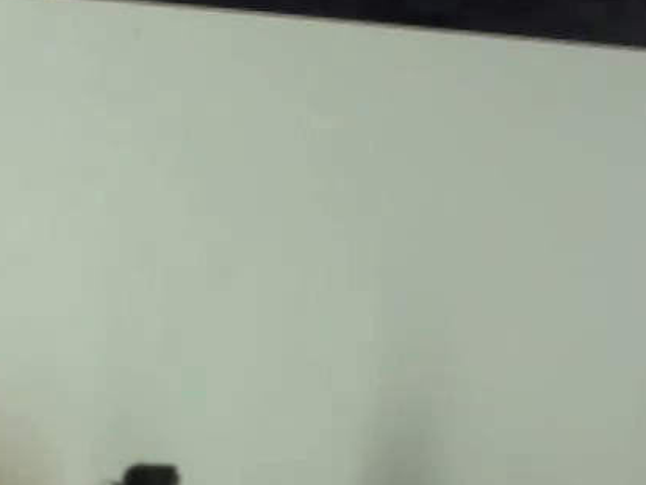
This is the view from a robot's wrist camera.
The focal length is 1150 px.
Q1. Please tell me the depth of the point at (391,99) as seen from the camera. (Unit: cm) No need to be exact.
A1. Its depth is about 40 cm.

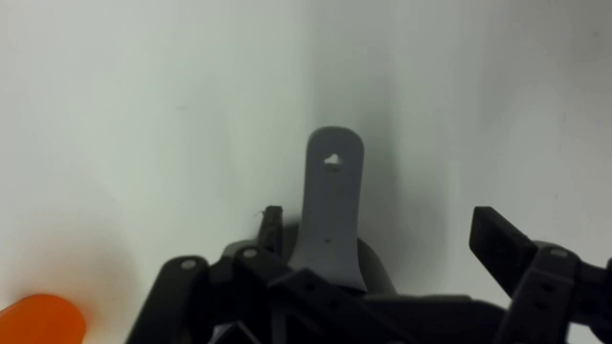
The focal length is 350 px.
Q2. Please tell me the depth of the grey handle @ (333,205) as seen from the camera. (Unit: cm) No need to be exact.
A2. Its depth is about 15 cm.

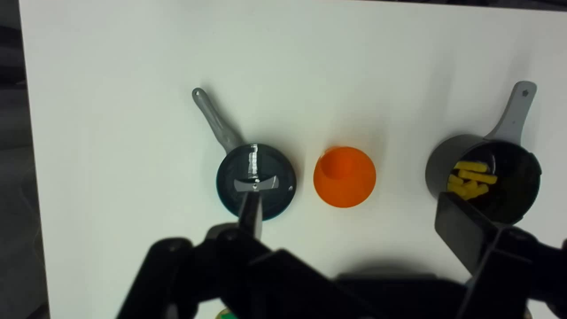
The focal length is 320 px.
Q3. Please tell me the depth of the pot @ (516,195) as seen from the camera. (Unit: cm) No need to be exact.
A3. Its depth is about 43 cm.

